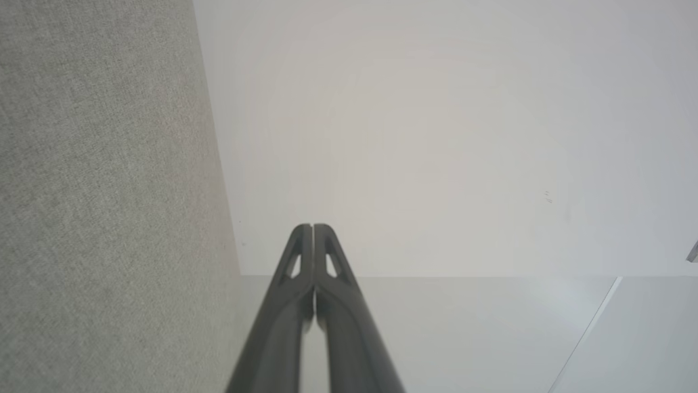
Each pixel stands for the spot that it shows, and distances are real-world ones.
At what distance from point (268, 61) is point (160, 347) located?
46.7 cm

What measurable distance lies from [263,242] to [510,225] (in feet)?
1.744

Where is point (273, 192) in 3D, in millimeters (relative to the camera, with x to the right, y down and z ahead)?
(-161, -8, 702)

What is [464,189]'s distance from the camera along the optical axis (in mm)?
670

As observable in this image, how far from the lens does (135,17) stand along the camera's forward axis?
21.7 cm

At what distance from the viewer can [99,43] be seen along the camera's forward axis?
18.0 cm

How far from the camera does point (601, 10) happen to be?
506mm

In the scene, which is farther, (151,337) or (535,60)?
(535,60)

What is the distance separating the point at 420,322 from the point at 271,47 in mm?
725

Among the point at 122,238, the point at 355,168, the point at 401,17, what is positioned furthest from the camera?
the point at 355,168

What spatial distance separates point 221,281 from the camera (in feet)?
1.354

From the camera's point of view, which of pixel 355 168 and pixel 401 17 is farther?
pixel 355 168

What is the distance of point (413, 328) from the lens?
34.89 inches

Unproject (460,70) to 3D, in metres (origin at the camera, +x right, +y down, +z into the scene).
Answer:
(0.183, -0.209, 0.558)

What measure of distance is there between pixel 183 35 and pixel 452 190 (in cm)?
53.9

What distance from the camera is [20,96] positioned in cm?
13.0

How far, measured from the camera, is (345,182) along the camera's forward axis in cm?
69.0

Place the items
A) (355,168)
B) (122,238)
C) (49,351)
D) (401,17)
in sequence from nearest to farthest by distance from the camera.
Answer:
(49,351) → (122,238) → (401,17) → (355,168)

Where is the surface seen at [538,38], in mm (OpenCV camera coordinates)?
(294, -245, 524)

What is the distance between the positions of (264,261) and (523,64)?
661 millimetres

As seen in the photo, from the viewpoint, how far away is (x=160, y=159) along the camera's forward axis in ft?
0.833

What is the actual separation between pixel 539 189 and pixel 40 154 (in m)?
0.727

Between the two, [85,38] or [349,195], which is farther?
[349,195]
